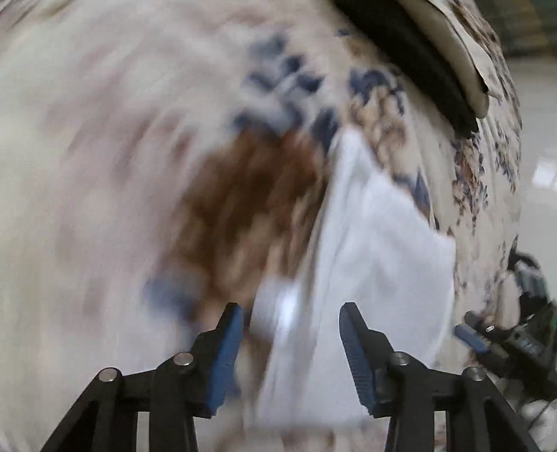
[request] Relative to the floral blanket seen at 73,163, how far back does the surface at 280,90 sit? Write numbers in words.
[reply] Three inches.
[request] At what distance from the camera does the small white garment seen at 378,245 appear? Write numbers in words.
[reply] Eight inches.
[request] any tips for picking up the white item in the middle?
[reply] Pinch a raised fold and lift slowly so you don't grab the bedding underneath.
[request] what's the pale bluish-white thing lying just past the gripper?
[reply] It's a piece of soft white fabric, probably a garment.
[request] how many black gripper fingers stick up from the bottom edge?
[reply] two
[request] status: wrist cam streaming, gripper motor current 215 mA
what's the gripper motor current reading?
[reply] 215 mA
